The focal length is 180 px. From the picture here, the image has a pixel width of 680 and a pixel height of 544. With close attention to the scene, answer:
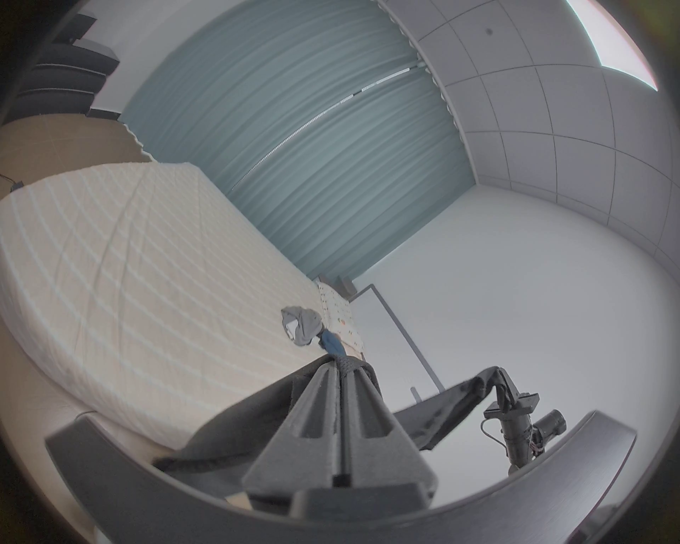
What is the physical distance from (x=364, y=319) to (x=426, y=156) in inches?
76.27

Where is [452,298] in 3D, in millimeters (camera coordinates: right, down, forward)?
(953, 221, 1381)

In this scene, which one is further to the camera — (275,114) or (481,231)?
(481,231)

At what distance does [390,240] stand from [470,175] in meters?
1.512

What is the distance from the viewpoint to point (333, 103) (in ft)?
4.348

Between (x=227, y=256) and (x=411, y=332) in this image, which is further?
(x=411, y=332)

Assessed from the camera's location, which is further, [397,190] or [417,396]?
[397,190]

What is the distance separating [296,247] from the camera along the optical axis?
1937mm

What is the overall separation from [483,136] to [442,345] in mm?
2276

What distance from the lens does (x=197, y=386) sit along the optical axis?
0.347 meters

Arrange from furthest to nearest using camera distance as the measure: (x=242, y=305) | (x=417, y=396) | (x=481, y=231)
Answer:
(x=481, y=231)
(x=417, y=396)
(x=242, y=305)

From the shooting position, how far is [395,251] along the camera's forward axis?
2236mm

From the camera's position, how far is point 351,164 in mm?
1655

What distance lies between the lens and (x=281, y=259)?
1514mm

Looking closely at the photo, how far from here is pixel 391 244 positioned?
7.292ft

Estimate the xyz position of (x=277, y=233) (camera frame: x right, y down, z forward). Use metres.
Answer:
(-0.632, -0.394, 1.814)

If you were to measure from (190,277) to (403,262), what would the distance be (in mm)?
1948

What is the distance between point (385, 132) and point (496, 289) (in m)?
1.765

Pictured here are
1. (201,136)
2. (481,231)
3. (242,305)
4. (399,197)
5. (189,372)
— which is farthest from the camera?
(399,197)

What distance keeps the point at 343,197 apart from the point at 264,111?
111.7 cm

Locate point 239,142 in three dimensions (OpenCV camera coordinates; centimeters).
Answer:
(-87.8, -114.9, 130.3)

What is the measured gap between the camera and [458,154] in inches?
71.70

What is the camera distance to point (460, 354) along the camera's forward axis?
106.0cm
